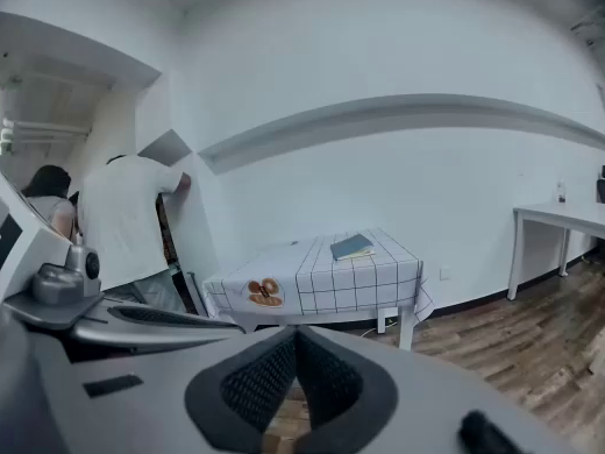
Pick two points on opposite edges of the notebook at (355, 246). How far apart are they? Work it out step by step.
True span: about 15.3 cm
Edge pixels: (331, 252), (370, 243)
Span in pixels = sqrt((370 - 331)^2 + (252 - 243)^2) = 40 px
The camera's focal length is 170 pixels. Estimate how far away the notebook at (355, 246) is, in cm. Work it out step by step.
Depth = focal length * true span / span in pixels = 170 * 15.3 / 40 = 65.0 cm
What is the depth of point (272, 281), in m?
0.578
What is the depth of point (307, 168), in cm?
104.2
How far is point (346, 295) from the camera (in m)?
0.532
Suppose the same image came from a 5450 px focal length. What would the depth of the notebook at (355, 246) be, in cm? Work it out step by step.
Depth = focal length * true span / span in pixels = 5450 * 15.3 / 40 = 2084.6 cm
